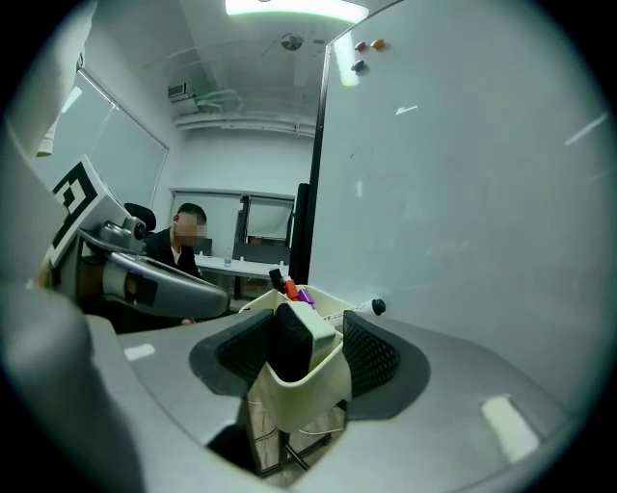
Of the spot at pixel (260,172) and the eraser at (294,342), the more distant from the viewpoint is the spot at pixel (260,172).
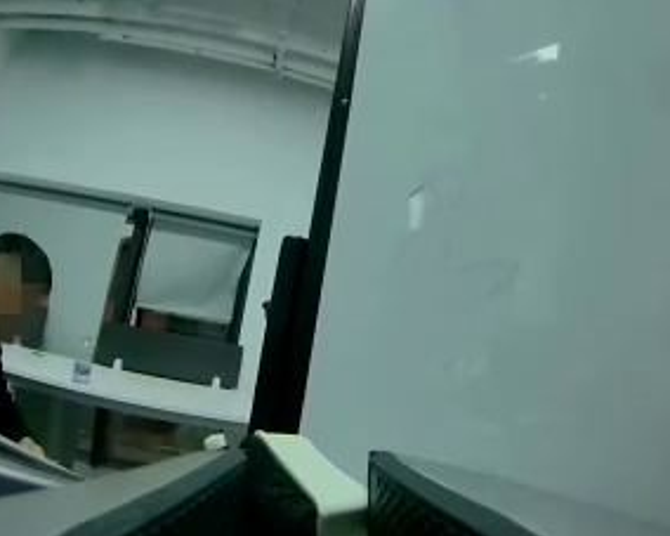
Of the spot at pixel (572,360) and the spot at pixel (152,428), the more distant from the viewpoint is the spot at pixel (152,428).
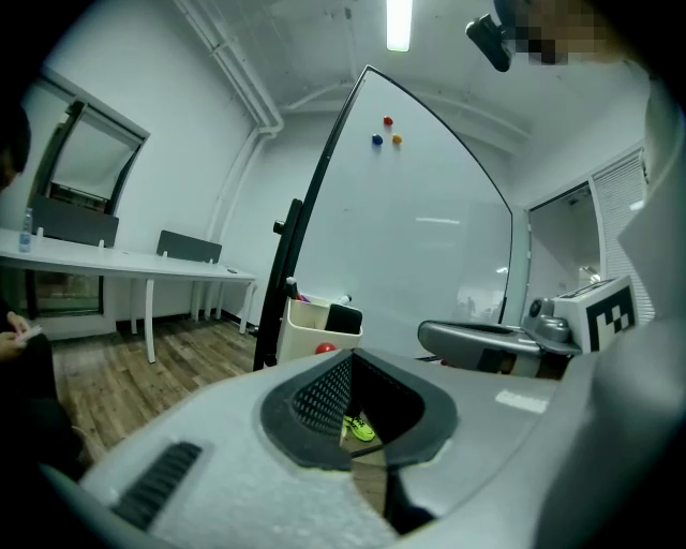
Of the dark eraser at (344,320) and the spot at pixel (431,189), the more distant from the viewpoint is the spot at pixel (431,189).
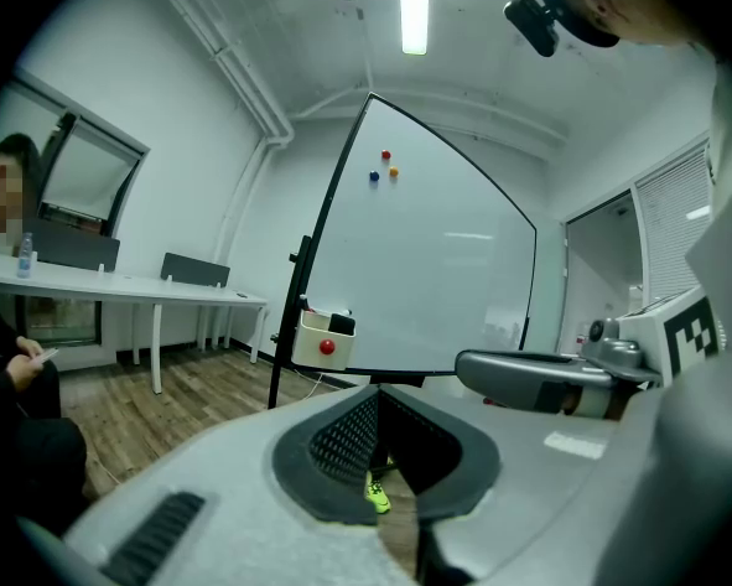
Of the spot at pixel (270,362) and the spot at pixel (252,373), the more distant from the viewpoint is the spot at pixel (270,362).
